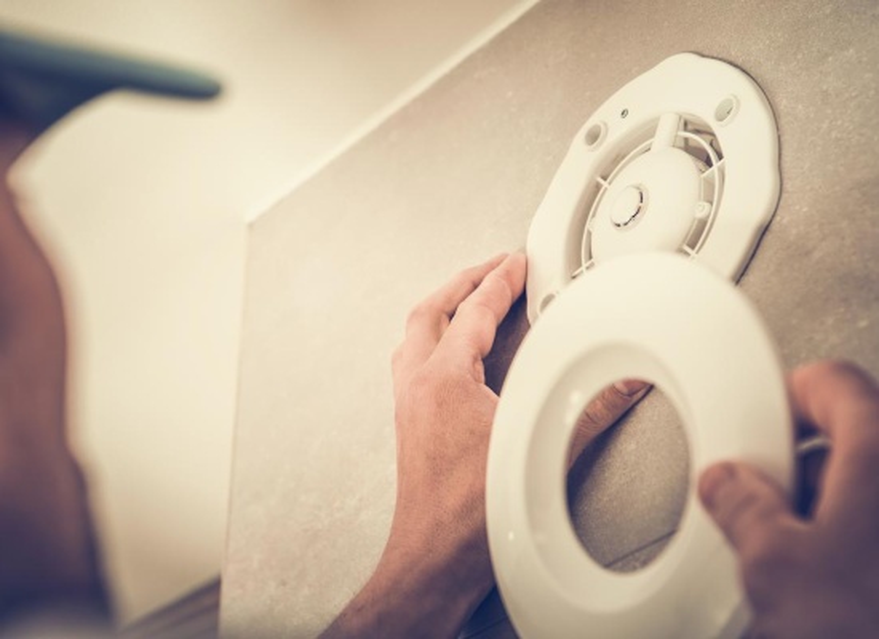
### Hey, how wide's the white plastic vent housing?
5.7 inches

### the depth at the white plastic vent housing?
19.8 inches

